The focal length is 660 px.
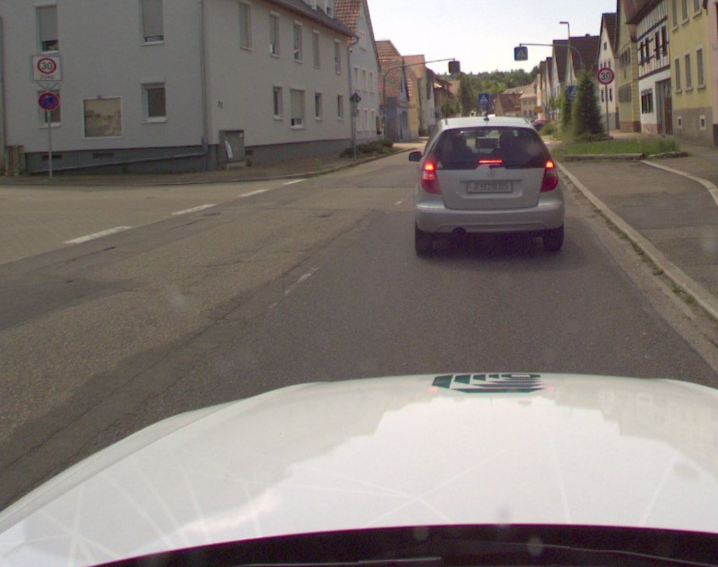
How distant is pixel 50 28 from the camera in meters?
24.6

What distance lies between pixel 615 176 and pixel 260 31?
16.2m

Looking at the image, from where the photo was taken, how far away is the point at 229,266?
769cm

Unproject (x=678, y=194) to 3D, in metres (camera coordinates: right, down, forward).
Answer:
(5.75, -1.47, 11.21)

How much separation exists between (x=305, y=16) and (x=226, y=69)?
24.8ft

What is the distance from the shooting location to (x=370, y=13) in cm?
4138

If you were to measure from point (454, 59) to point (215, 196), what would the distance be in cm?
3288

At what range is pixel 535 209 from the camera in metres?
7.22

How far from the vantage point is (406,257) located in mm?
7625

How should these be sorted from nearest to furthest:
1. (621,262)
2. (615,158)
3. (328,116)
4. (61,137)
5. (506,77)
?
(621,262)
(615,158)
(61,137)
(328,116)
(506,77)

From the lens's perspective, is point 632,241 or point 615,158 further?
point 615,158

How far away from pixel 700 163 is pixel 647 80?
873 inches

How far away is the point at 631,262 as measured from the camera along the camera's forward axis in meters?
6.80

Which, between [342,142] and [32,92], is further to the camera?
[342,142]

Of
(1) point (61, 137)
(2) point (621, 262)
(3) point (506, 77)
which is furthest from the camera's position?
(3) point (506, 77)

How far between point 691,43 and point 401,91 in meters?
31.3

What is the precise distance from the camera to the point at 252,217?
1177cm

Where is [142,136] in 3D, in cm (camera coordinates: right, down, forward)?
(-727, -504, 2375)

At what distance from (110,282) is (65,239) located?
12.4 feet

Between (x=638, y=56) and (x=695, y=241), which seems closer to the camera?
(x=695, y=241)

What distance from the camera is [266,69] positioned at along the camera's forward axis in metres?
26.2

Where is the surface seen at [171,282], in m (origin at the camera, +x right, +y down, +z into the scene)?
(-1.77, -0.06, 7.07)

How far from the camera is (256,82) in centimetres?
2548
